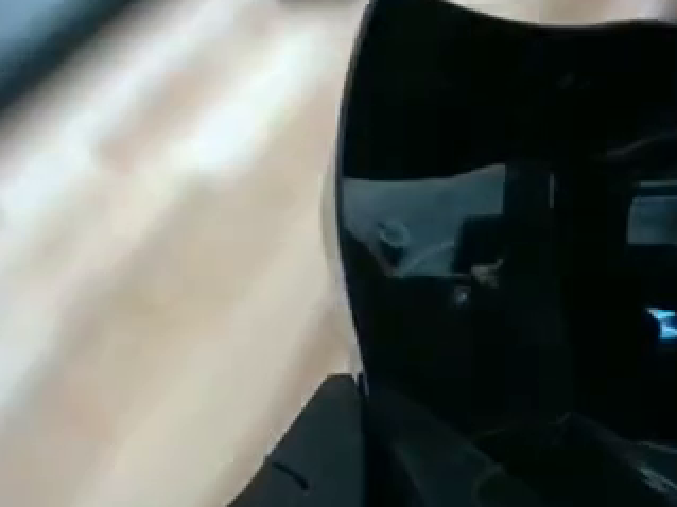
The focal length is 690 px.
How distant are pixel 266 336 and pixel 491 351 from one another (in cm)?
18.9

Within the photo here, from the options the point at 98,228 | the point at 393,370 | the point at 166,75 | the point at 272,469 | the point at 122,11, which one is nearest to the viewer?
the point at 272,469

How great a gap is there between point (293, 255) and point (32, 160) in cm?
16.0

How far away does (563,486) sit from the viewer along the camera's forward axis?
12.3 centimetres

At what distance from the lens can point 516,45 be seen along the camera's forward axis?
0.131 m

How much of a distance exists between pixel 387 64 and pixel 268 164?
0.255 metres

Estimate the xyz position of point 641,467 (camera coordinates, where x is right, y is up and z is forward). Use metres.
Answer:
(0.057, -0.041, 0.130)

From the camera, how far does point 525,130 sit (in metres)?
0.136

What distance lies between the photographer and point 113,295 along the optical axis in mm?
320

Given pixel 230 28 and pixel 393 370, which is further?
pixel 230 28

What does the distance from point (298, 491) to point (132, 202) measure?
0.310 meters

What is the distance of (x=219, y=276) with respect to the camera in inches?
12.93

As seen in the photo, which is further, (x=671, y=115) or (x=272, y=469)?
(x=671, y=115)

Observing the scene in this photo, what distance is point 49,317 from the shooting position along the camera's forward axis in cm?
31.3

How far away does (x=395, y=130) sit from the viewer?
0.413 ft

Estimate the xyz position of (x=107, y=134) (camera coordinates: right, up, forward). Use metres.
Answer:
(-0.131, 0.067, 0.386)

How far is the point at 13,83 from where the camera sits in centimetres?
39.6

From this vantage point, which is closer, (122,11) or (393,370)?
(393,370)

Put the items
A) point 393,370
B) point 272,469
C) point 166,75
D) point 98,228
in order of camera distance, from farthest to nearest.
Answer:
point 166,75 → point 98,228 → point 393,370 → point 272,469

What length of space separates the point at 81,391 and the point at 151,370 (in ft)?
0.102

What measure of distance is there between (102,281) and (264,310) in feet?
0.264

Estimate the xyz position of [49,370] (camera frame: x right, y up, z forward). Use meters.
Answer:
(-0.128, -0.052, 0.296)

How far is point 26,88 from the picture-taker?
1.315 ft
